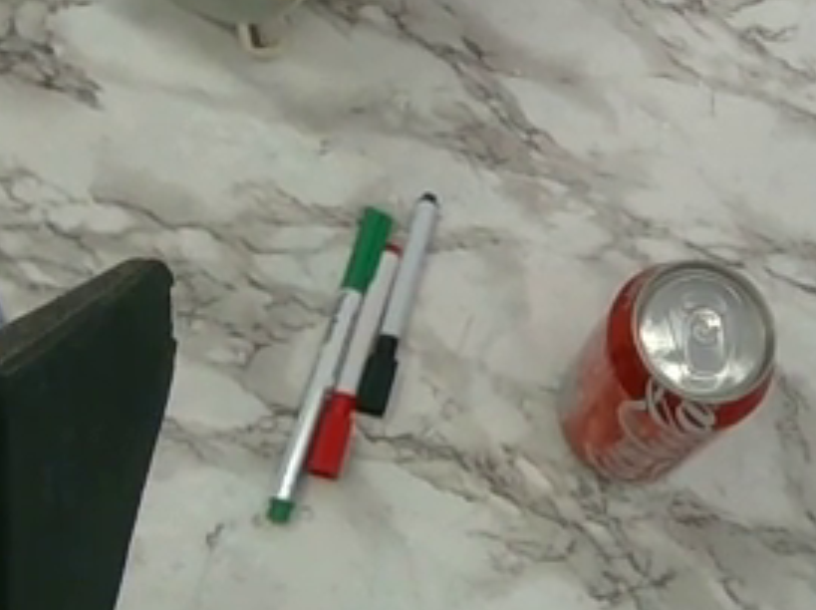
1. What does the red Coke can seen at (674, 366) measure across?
2.3 in
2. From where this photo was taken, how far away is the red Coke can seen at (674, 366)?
16.3 in
